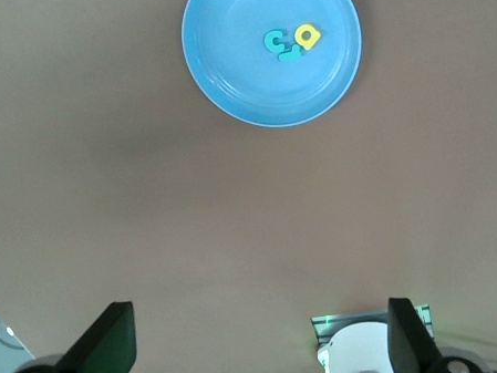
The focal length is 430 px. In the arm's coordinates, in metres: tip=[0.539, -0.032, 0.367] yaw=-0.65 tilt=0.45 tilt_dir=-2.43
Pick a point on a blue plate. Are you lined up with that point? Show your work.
Blue plate: at (257, 70)
Spot straight below the gripper: (312, 39)
Offset right in the picture ≈ -0.064 m
Offset up in the picture ≈ -0.037 m
Picture right, in the arm's axes = (cos(yaw), sin(yaw)) = (cos(-0.65), sin(-0.65)) = (0.796, -0.605)
Picture up, in the arm's axes = (-sin(yaw), cos(yaw)) = (0.605, 0.796)
Move = offset right × picture right + offset up × picture up = -0.064 × (0.796, -0.605) + (-0.037) × (0.605, 0.796) = (-0.073, 0.009) m
New position = tip + move = (0.539, -0.032) + (-0.073, 0.009) = (0.466, -0.023) m
Distance to move = √((-0.073)² + 0.009²) = 0.074 m
Lined up (within 0.02 m)? 0.074 ≥ 0.02, so no
